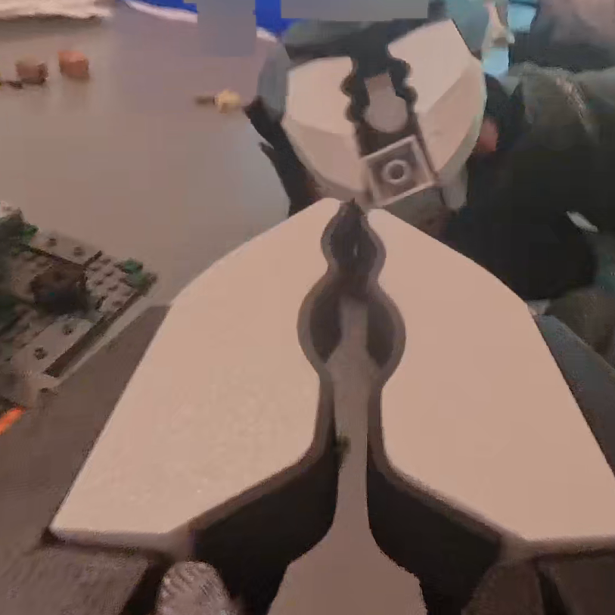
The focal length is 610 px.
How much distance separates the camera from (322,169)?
18.3cm

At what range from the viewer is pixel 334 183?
178 mm

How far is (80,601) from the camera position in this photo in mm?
62

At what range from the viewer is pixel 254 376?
0.085m

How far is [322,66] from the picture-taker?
0.753ft

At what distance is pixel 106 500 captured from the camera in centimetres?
7.0

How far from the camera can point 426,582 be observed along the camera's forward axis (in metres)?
0.076
